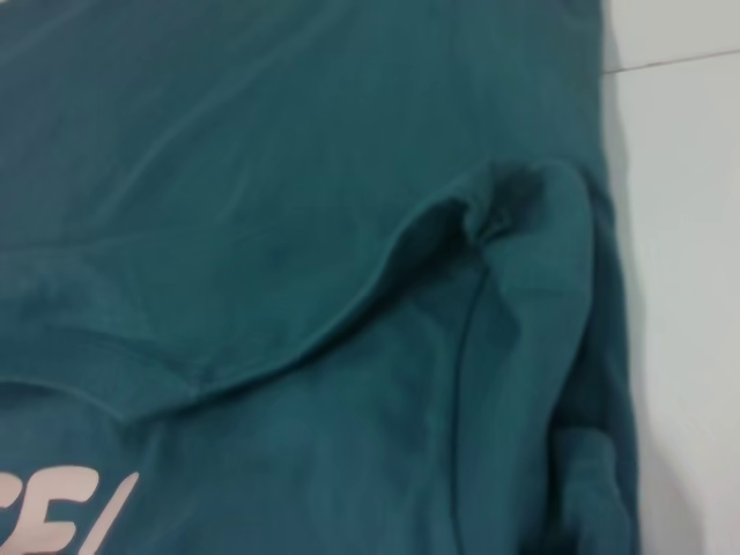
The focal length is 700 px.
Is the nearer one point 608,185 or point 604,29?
point 608,185

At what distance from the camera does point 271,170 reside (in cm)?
34.1

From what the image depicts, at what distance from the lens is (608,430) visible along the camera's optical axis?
220 mm

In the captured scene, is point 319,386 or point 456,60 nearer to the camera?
point 319,386

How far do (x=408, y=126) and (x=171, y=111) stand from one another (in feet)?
0.494

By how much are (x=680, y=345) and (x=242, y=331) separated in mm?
168

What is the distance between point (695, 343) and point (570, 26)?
16.4cm

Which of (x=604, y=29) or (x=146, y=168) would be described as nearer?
(x=604, y=29)

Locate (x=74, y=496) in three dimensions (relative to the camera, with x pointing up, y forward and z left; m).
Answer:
(-0.086, 0.281, 0.120)

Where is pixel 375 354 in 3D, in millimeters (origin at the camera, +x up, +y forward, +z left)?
(-28, 263, 1)

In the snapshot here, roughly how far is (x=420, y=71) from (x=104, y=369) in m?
0.201

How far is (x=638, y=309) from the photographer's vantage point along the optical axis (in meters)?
0.238

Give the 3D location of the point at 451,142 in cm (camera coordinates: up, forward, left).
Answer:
(6.1, 30.8, -3.3)

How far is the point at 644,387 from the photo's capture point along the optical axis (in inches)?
8.82

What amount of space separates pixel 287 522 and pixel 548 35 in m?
0.235

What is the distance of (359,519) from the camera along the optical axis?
23.2 centimetres

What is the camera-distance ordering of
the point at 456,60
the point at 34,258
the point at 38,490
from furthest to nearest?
the point at 34,258 > the point at 456,60 > the point at 38,490

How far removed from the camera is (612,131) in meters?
0.279

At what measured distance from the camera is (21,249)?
37.9 cm

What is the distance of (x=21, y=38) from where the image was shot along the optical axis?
20.09 inches

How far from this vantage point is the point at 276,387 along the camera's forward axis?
27.3cm

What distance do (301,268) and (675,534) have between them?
0.173 m

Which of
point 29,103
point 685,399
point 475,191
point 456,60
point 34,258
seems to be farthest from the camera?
point 29,103
